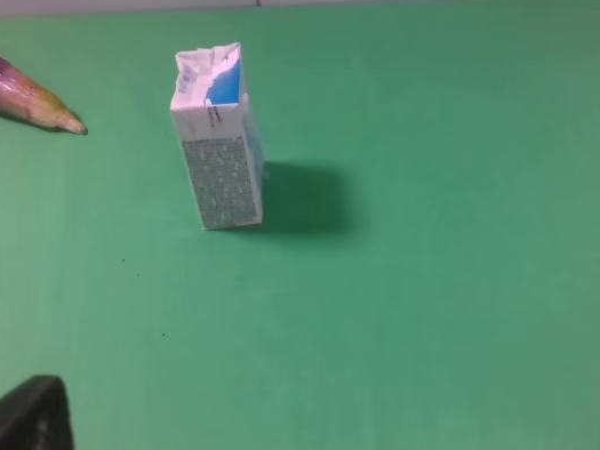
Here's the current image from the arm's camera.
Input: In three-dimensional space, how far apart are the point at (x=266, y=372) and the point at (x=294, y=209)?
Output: Around 12.8 centimetres, point to point.
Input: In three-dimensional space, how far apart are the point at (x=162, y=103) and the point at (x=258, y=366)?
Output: approx 26.1 centimetres
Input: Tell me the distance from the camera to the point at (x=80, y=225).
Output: I'd estimate 49.5 centimetres.
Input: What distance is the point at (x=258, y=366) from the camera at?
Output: 41.3 centimetres or so.
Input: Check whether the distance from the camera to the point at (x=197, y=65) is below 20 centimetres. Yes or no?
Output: no
